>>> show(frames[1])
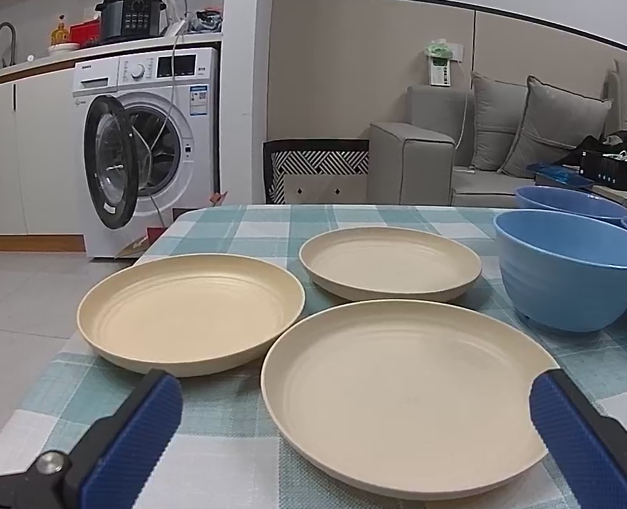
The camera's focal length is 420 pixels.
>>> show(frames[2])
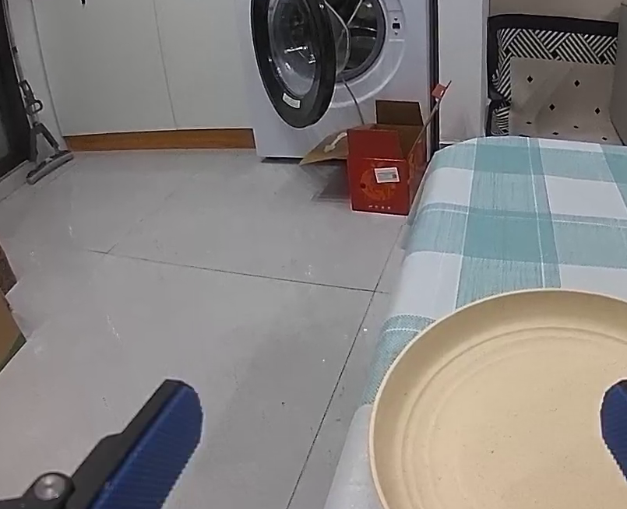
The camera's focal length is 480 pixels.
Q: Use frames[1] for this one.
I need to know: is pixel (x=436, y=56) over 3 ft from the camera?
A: yep
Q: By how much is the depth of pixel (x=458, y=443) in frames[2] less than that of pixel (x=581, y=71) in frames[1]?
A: 5.4 ft
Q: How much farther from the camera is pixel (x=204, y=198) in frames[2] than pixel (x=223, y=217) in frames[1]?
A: 2.8 ft
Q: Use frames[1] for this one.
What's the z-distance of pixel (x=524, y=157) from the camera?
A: about 5.2 ft
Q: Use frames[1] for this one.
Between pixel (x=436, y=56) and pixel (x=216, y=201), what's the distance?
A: about 4.2 ft
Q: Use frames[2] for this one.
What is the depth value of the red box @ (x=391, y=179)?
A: about 4.0 ft
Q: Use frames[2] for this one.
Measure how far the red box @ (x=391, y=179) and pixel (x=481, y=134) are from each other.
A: about 1.3 ft
